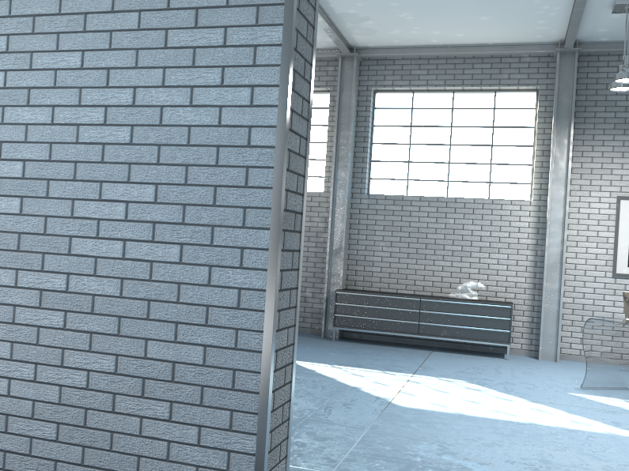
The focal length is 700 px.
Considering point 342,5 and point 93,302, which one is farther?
point 342,5

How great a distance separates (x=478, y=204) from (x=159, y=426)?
746cm

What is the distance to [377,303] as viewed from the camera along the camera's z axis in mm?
9179

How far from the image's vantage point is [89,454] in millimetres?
2610

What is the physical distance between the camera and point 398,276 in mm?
9643

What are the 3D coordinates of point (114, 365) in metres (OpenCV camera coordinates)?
(-0.75, 0.49, 2.59)

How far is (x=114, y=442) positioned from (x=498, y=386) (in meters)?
5.06

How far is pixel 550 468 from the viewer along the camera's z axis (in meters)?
4.29

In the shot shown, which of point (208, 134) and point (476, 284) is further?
point (476, 284)

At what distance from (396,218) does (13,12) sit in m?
7.32

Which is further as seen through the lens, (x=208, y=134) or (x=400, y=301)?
(x=400, y=301)

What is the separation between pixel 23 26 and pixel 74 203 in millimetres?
753

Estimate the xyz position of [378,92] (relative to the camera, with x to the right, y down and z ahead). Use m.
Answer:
(0.90, -2.03, 9.95)

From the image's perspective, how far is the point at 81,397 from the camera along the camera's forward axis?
2627 millimetres

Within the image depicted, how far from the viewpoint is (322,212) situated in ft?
32.7

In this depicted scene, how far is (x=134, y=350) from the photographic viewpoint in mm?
2574

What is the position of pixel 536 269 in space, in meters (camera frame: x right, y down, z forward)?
(2.85, 0.43, 9.18)

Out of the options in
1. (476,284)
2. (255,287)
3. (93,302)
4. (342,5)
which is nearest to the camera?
(255,287)

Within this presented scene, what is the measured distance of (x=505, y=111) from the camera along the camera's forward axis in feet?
31.3

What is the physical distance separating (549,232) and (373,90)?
309 centimetres

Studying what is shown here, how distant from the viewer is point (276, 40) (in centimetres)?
246

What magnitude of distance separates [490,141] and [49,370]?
7901 millimetres

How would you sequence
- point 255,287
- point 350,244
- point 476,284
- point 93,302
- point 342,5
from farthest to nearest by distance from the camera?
1. point 350,244
2. point 476,284
3. point 342,5
4. point 93,302
5. point 255,287
